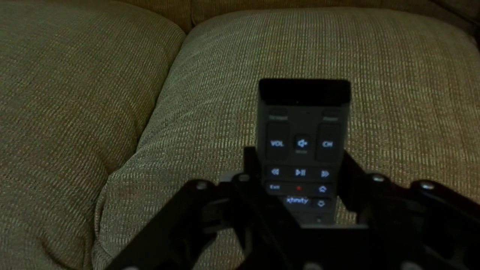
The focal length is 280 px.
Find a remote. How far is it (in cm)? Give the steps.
Position in the image: (304, 129)
Endpoints: (256, 148), (343, 153)
Apparent span = √((343 - 256)² + (153 - 148)²) = 87 px
True span ≈ 4.5 cm
Distance = focal length · true span / apparent span = 280 · 4.5 / 87 = 14.5 cm
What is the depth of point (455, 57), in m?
0.33
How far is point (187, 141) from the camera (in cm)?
28.4
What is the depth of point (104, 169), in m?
0.33
